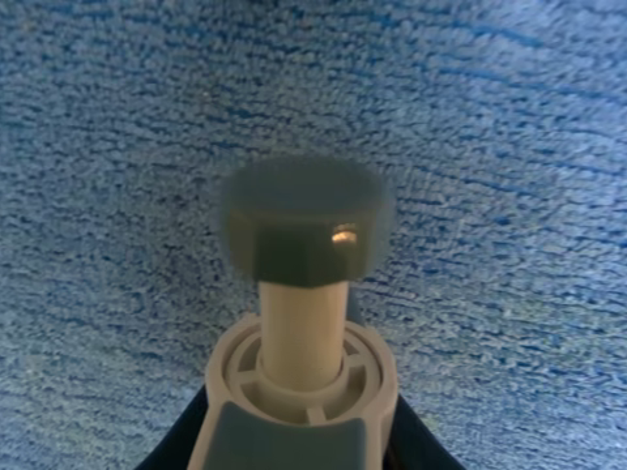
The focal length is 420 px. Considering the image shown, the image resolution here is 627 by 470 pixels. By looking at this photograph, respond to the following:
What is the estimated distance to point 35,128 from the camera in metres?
0.10

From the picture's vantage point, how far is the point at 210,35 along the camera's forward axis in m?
0.09

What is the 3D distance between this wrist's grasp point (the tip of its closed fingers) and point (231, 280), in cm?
3.6

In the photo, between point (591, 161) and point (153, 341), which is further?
point (153, 341)

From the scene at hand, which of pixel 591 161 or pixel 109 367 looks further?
pixel 109 367

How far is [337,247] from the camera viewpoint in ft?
0.21

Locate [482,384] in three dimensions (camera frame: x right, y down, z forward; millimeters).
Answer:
(49, 44, 127)

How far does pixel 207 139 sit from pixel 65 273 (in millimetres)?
61

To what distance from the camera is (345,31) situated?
9.3 cm

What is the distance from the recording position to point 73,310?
0.12 meters

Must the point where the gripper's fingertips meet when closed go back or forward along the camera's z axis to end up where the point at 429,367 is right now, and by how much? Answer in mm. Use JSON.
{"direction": "forward", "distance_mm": 29}

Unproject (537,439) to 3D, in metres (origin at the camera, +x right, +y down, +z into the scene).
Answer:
(0.068, 0.063, 0.134)

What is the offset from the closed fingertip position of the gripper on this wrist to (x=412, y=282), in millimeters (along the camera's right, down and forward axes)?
(33, -23, 19)

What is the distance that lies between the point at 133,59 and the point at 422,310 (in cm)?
9.7

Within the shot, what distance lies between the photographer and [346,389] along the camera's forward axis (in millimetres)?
80

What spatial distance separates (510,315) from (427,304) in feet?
0.07

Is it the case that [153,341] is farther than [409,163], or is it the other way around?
[153,341]

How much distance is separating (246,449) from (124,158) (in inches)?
3.03

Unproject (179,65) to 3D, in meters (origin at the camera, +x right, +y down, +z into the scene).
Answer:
(-0.031, -0.039, 0.096)

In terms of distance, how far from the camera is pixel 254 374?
0.08m

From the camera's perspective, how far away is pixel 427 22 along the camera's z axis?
0.09 meters

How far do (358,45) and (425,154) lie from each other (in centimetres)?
2.9

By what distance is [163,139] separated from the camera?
10.3 centimetres

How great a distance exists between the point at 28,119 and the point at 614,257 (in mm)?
152

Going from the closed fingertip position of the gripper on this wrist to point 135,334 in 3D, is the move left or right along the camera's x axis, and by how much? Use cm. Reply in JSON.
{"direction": "left", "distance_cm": 4.8}
